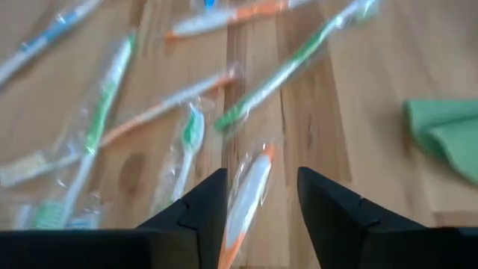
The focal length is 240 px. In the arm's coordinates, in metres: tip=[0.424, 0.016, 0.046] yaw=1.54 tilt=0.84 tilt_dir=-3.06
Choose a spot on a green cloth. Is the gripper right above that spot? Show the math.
Green cloth: at (442, 119)
Spot straight below the gripper: (270, 200)
Gap right in the picture ≈ 0.115 m
Gap up in the picture ≈ 0.047 m
Picture right, in the arm's axes = (cos(yaw), sin(yaw)) = (cos(1.54), sin(1.54)) = (0.031, 1.000)
Picture up, in the arm's axes = (-sin(yaw), cos(yaw)) = (-1.000, 0.031)
Move = gap right × picture right + gap up × picture up = 0.115 × (0.031, 1.000) + 0.047 × (-1.000, 0.031) = (-0.043, 0.116) m
New position = tip + move = (0.424, 0.016) + (-0.043, 0.116) = (0.381, 0.132) m
Distance to move = √((-0.043)² + 0.116²) = 0.124 m
Lined up (within 0.02 m)? 0.124 ≥ 0.02, so no
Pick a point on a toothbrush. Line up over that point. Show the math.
Toothbrush: at (237, 110)
Spot straight below the gripper: (270, 200)
Gap right in the picture ≈ -0.020 m
Gap up in the picture ≈ 0.064 m
Picture right, in the arm's axes = (cos(yaw), sin(yaw)) = (cos(1.54), sin(1.54)) = (0.031, 1.000)
Picture up, in the arm's axes = (-sin(yaw), cos(yaw)) = (-1.000, 0.031)
Move = gap right × picture right + gap up × picture up = -0.020 × (0.031, 1.000) + 0.064 × (-1.000, 0.031) = (-0.065, -0.018) m
New position = tip + move = (0.424, 0.016) + (-0.065, -0.018) = (0.359, -0.002) m
Distance to move = √((-0.065)² + (-0.018)²) = 0.067 m
Already lined up (within 0.02 m)? 0.067 ≥ 0.02, so no
